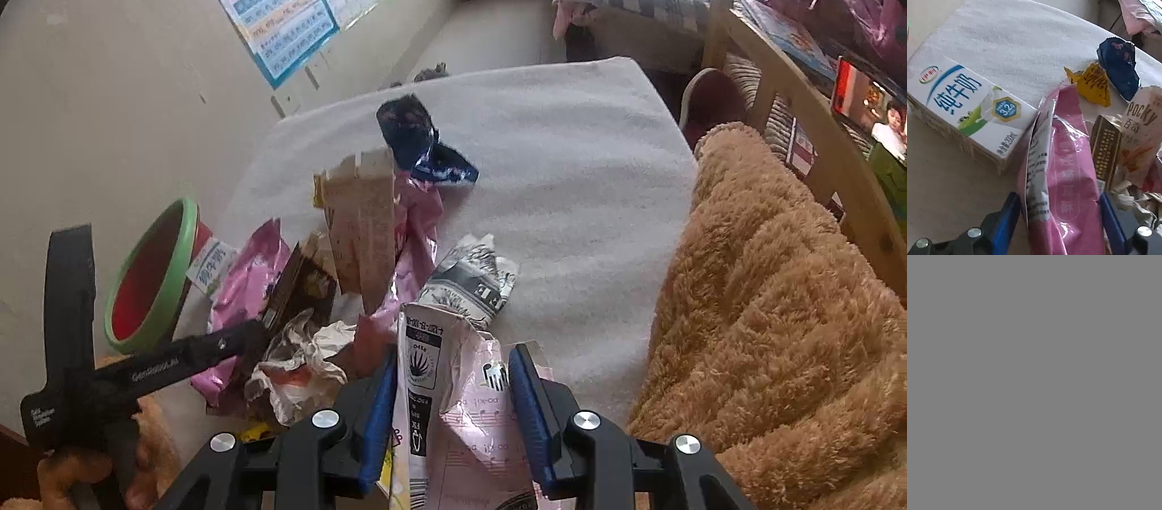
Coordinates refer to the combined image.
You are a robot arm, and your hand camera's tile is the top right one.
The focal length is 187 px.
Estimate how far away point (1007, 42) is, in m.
0.211
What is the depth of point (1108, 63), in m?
0.242
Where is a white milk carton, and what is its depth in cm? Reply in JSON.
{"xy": [964, 113], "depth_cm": 11.7}
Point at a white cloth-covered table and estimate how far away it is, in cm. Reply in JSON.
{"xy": [1007, 37], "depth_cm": 21.4}
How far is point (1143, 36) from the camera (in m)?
0.543
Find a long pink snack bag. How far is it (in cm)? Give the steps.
Pixel: (1067, 189)
Edge pixels: (1024, 191), (1098, 185)
Apparent span = √((1098 - 1024)² + (191 - 185)²) = 74 px
Actual span ≈ 4.4 cm
Distance from the camera = focal length · actual span / apparent span = 187 · 4.4 / 74 = 11.1 cm
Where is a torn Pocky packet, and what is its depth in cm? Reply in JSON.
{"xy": [1146, 131], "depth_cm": 15.8}
